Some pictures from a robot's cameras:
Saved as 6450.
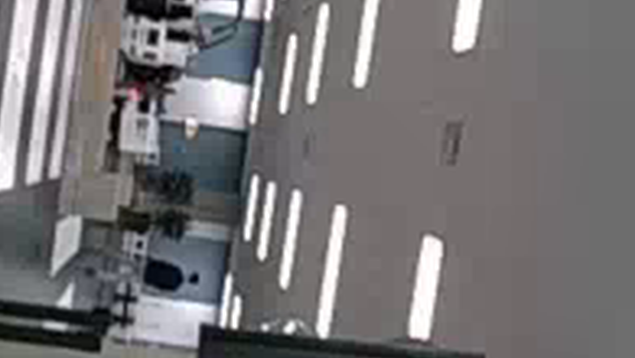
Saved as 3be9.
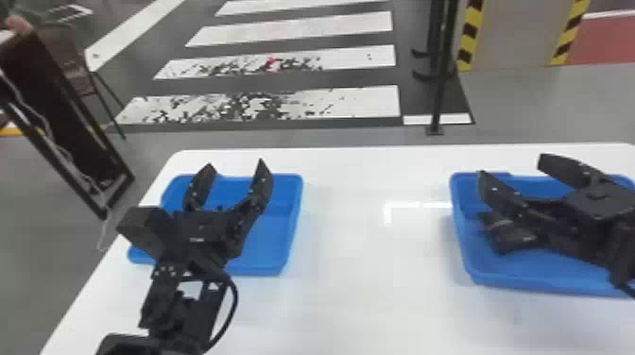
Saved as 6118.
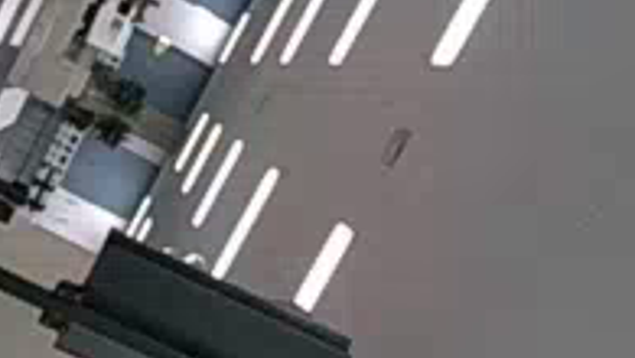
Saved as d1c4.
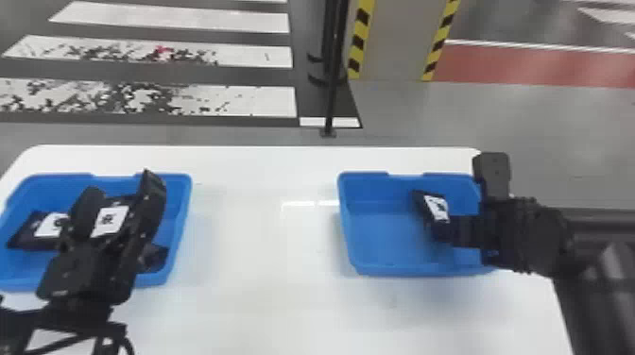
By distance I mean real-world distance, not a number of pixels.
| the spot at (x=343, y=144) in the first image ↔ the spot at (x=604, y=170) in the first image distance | 14 feet |
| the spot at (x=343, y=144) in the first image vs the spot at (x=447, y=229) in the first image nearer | the spot at (x=447, y=229) in the first image |
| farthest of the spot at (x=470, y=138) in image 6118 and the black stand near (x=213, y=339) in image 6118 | the spot at (x=470, y=138) in image 6118 |
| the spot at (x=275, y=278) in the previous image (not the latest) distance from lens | 17 feet |
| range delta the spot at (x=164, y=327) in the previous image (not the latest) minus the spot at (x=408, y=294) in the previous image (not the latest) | -6 feet |
